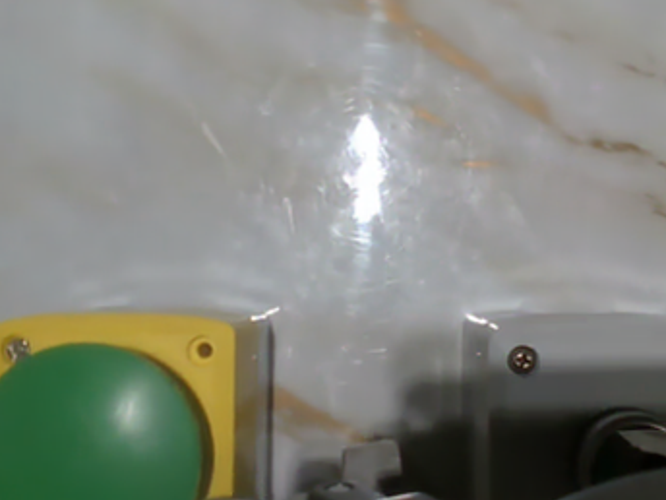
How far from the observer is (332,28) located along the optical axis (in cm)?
31.0

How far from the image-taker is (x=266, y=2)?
12.28 inches

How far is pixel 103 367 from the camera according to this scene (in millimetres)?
226

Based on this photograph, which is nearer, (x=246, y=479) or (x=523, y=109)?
(x=246, y=479)

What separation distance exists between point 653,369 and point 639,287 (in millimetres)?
80

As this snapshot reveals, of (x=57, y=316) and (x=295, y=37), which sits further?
(x=295, y=37)

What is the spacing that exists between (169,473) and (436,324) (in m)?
0.117

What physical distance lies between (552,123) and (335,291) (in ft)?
0.315

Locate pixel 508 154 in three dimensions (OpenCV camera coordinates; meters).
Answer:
(0.061, -0.033, 0.305)

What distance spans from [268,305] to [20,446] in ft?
0.348

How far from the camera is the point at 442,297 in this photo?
30.6cm

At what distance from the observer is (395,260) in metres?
0.307

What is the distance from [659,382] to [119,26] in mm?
216

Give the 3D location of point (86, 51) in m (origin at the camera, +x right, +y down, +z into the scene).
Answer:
(-0.088, -0.071, 0.316)

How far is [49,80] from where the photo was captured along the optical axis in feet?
1.037

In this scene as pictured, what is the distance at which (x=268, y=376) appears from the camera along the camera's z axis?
30.9 cm

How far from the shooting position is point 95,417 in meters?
0.224

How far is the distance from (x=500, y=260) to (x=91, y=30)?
16.6 centimetres

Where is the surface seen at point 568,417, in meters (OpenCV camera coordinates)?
(0.062, 0.044, 0.228)

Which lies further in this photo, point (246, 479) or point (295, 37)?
point (295, 37)

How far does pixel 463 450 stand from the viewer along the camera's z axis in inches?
11.96
